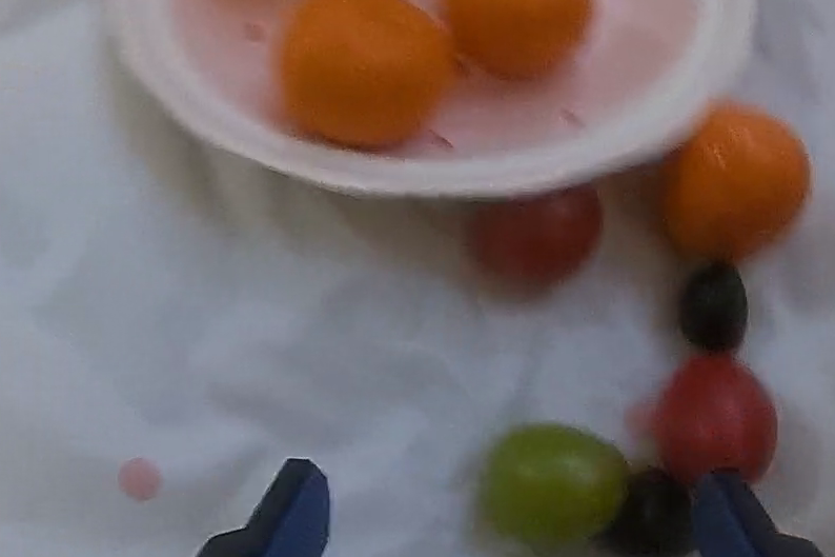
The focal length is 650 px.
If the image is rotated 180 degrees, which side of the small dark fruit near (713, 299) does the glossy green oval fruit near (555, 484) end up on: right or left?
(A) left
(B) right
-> B
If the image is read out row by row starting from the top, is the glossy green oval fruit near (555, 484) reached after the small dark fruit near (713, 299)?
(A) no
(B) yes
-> B
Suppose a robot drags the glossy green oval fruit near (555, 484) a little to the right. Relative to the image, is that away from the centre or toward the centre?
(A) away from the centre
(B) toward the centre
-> A
